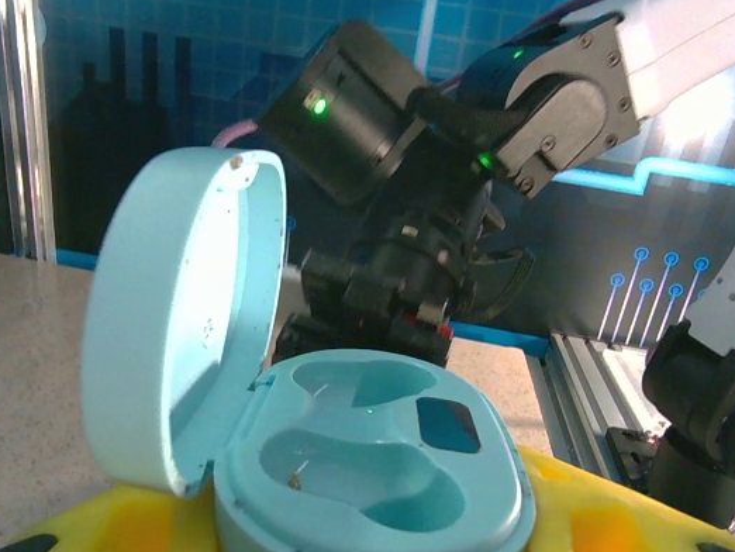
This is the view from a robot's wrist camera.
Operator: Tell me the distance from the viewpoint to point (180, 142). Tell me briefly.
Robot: Along the camera's viewing axis, point (180, 142) is 28.0 in out.
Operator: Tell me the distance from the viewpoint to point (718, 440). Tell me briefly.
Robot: Along the camera's viewing axis, point (718, 440) is 14.1 in out.
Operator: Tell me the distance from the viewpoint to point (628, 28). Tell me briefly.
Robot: Along the camera's viewing axis, point (628, 28) is 9.8 in out.
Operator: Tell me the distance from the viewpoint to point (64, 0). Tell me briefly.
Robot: Along the camera's viewing axis, point (64, 0) is 26.3 in out.
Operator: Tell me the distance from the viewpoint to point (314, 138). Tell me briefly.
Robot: Along the camera's viewing axis, point (314, 138) is 9.7 in out.
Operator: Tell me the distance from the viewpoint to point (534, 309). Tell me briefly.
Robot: Along the camera's viewing axis, point (534, 309) is 28.2 in out.
